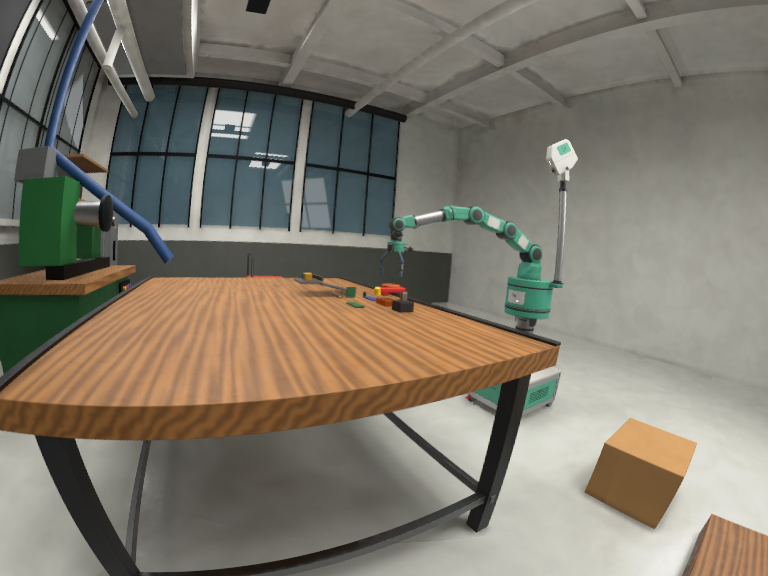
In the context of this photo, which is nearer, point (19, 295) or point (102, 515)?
point (102, 515)

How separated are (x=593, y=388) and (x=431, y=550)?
93.64 inches

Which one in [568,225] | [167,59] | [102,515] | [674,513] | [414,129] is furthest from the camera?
[414,129]

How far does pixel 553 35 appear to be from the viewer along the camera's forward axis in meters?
2.692

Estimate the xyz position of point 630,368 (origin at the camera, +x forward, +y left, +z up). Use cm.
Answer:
(299.7, -292.5, -95.5)

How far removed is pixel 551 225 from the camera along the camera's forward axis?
4.823 metres

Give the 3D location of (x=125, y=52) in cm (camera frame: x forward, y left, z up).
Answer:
(234.1, 321.3, 292.7)

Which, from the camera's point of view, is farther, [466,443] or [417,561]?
[466,443]

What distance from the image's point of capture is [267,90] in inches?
167.75

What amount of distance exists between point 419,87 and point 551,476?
5.702 m

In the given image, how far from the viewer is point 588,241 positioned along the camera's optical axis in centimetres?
423.0

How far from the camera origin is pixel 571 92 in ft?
13.214

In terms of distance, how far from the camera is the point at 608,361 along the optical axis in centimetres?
328.2

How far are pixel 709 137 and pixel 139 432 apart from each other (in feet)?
17.839

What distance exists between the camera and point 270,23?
118.38 inches

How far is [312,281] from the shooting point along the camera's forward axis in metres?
1.682

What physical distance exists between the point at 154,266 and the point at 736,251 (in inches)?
319.78

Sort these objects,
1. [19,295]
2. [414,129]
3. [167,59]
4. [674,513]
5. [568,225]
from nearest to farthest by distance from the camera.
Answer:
1. [674,513]
2. [19,295]
3. [167,59]
4. [568,225]
5. [414,129]

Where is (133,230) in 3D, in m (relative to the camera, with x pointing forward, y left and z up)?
(3.980, 3.927, 0.901)

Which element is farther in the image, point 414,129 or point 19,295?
point 414,129

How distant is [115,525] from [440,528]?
4.518 ft

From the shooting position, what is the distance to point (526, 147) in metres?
5.139

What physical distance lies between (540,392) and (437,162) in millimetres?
5644
